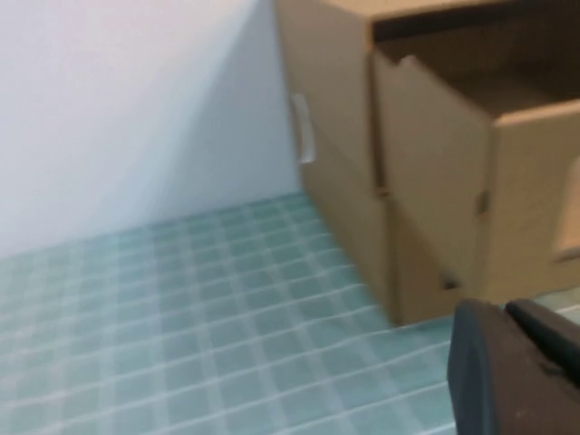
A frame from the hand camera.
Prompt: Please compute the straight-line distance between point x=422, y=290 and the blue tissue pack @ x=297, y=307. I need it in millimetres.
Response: The camera can't see the blue tissue pack from here.

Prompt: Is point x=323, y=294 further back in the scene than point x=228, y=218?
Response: no

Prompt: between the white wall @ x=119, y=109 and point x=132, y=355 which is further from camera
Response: the white wall @ x=119, y=109

